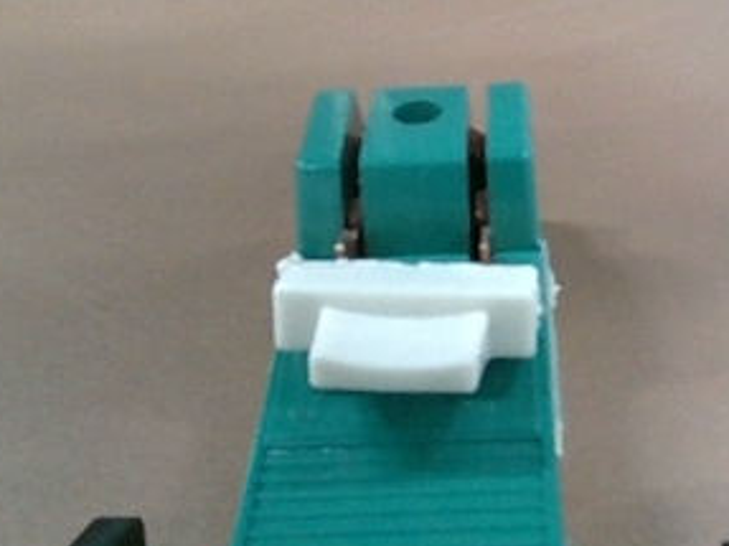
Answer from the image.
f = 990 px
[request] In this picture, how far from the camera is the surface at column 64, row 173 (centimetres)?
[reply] 26.7
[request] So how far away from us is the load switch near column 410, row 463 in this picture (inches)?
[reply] 5.3
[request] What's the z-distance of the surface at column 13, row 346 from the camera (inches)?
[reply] 8.5
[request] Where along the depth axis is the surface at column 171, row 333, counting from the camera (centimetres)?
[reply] 21.1
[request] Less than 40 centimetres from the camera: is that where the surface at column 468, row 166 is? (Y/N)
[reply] Y.
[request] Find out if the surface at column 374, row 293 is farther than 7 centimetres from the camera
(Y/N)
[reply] Y.
